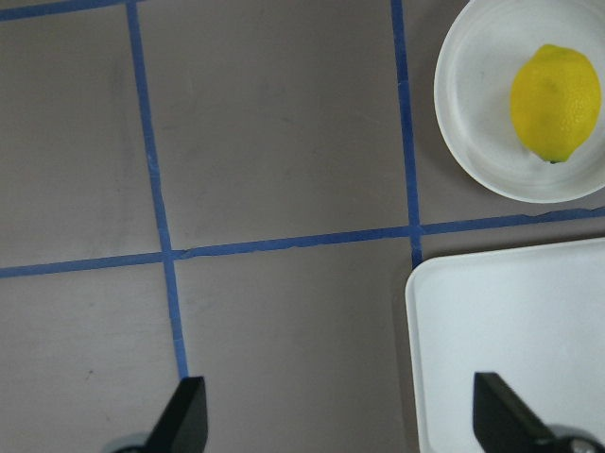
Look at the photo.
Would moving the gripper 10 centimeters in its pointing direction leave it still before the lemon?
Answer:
Yep.
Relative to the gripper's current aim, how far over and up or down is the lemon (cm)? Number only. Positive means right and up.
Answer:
(+17.9, +13.9)
